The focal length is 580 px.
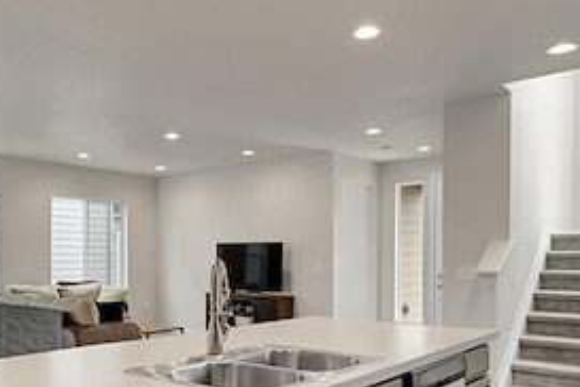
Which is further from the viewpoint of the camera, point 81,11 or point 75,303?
point 75,303

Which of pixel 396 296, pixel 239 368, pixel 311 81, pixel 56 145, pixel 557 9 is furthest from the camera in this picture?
pixel 396 296

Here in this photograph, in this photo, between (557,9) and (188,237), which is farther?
(188,237)

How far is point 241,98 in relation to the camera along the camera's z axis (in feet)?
17.1

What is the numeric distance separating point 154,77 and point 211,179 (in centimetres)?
461

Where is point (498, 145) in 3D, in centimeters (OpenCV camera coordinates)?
(164, -35, 528)

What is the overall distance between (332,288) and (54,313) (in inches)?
148

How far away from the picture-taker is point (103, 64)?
4102 mm

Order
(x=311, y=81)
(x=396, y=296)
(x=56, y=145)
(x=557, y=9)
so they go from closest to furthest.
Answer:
(x=557, y=9)
(x=311, y=81)
(x=56, y=145)
(x=396, y=296)

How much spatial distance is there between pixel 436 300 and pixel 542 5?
516 cm

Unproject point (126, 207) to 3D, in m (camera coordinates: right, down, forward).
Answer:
(-2.66, 0.23, 9.15)

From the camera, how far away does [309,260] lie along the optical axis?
7.93m

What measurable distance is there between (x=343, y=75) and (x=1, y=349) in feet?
13.8

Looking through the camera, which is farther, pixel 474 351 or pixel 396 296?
pixel 396 296

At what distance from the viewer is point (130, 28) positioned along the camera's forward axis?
350 cm

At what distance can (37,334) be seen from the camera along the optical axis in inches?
202

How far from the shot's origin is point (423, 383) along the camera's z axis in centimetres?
227

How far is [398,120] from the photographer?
20.2ft

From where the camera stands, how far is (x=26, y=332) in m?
5.23

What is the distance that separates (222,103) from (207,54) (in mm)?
1296

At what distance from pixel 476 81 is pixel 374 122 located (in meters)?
1.43

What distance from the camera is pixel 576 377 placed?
15.5 ft

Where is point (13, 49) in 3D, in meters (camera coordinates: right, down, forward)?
(-1.81, -0.93, 3.72)
